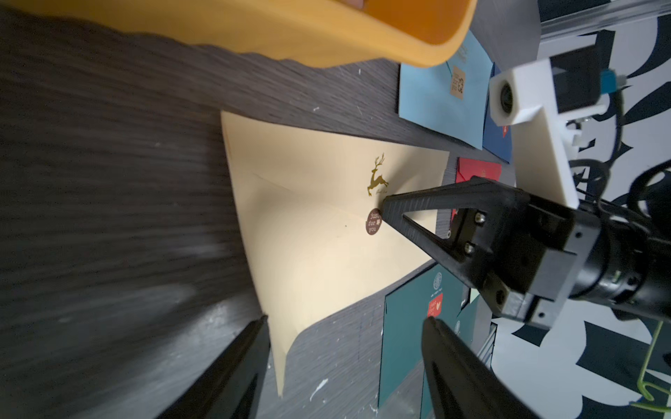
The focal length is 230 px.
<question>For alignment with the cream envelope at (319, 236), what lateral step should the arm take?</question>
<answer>Left: 1.2 cm</answer>
